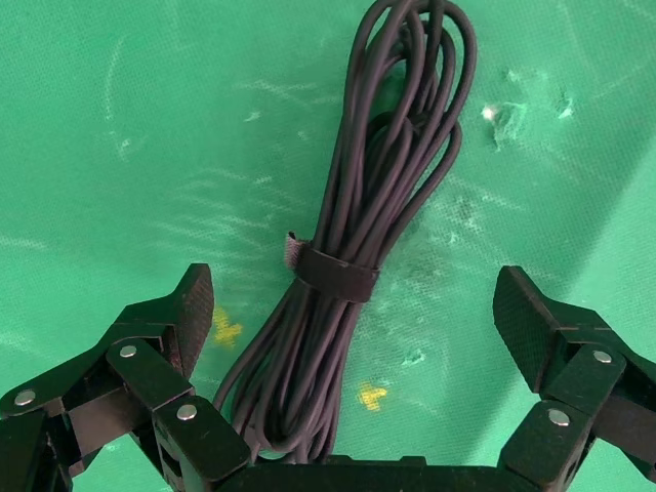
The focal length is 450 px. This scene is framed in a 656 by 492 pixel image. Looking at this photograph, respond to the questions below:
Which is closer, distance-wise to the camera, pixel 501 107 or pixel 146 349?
pixel 146 349

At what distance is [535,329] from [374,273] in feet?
0.16

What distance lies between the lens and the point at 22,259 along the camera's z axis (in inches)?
6.36

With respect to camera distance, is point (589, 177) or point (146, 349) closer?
point (146, 349)

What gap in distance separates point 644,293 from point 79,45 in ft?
0.70

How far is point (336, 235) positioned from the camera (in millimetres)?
137

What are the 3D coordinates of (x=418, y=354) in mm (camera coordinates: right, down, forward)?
(34, 41, 167)

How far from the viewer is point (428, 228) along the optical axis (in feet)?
0.52

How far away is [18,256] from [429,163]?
14.9cm

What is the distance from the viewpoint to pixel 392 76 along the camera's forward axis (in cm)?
14.0

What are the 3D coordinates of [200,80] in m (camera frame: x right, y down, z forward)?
(-0.042, -0.055, 0.148)

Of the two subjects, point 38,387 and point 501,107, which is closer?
point 38,387

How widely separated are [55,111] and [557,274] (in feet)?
0.60

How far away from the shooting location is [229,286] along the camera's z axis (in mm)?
162

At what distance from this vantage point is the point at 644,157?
5.94 inches

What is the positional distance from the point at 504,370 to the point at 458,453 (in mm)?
39

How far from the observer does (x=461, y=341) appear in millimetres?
166

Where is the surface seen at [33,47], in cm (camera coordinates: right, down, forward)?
(-9.7, -6.5, 14.6)

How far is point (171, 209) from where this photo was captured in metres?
0.16

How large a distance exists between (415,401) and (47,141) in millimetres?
163

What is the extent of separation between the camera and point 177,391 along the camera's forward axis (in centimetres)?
9.2
